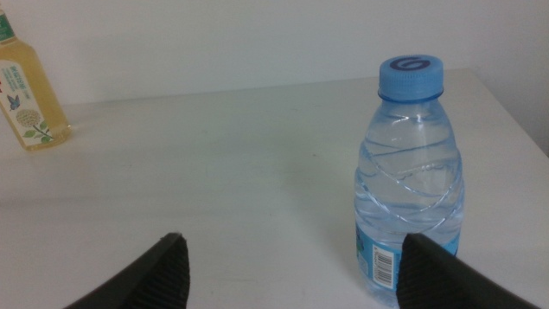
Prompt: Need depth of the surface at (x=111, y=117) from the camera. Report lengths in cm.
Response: approx. 61.6cm

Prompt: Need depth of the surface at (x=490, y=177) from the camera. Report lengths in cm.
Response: approx. 37.0cm

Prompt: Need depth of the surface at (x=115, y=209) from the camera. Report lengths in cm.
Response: approx. 40.7cm

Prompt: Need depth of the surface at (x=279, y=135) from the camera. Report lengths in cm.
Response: approx. 49.3cm

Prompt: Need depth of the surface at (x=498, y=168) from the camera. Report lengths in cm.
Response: approx. 38.1cm

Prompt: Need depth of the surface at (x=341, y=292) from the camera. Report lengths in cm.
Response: approx. 28.2cm

